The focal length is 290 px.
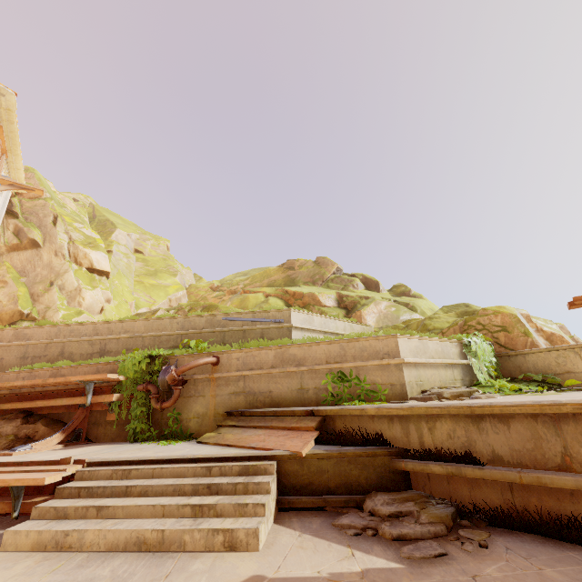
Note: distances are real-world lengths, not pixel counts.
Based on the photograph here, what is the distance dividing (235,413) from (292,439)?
231 centimetres

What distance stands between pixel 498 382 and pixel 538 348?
174cm

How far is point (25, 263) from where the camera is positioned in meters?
13.6

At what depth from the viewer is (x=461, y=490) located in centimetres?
346

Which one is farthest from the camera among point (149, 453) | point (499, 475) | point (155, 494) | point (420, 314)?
point (420, 314)

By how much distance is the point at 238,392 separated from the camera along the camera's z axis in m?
6.75

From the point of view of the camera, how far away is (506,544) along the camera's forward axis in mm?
2793

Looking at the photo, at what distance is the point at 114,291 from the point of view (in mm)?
16297

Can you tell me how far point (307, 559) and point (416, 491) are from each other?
1769 millimetres

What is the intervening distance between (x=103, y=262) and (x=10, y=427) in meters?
10.0

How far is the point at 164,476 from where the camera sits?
13.5 ft

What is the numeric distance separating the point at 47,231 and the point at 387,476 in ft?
59.4

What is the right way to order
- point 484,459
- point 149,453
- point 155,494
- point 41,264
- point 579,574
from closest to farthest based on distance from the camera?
1. point 579,574
2. point 484,459
3. point 155,494
4. point 149,453
5. point 41,264

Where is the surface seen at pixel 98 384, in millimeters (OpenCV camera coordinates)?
(-4993, 2420, 7555)

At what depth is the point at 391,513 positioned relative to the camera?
10.7ft

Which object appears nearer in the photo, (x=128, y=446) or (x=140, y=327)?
(x=128, y=446)

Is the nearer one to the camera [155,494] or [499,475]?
[499,475]

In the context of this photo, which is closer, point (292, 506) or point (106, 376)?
point (292, 506)

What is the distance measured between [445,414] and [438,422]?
14cm

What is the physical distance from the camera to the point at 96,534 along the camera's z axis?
3.19 meters

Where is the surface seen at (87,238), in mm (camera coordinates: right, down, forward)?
(-10995, -2829, 15742)

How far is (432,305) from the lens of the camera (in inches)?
759

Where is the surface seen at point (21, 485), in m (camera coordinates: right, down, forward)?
(-3.41, 2.46, 3.68)
